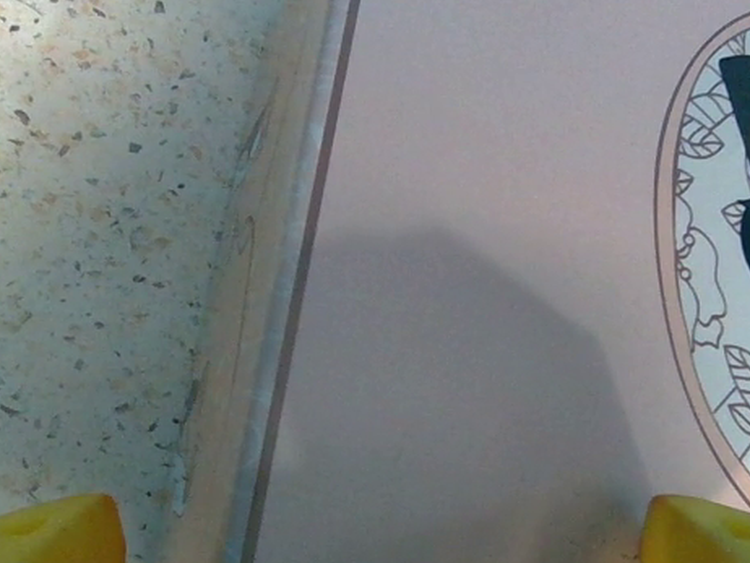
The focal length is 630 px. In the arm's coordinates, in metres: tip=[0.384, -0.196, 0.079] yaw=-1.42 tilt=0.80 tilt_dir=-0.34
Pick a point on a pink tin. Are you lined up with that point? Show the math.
Pink tin: at (499, 237)
Going straight down, the gripper lands at: (377, 532)
Gap right in the image: about 0.015 m
Gap up in the image: about 0.044 m
Image right, in the arm's axes = (cos(yaw), sin(yaw)) = (cos(-1.42), sin(-1.42)) = (0.150, -0.989)
Image up, in the arm's axes = (-sin(yaw), cos(yaw)) = (0.989, 0.150)
Move = gap right * image right + gap up * image up = 0.015 * (0.150, -0.989) + 0.044 * (0.989, 0.150) = (0.046, -0.008) m
Goal = tip + move = (0.384, -0.196) + (0.046, -0.008) = (0.430, -0.204) m
Distance to move = sqrt(0.046^2 + (-0.008)^2) = 0.047 m
Lined up (within 0.02 m)? 0.047 >= 0.02, so no
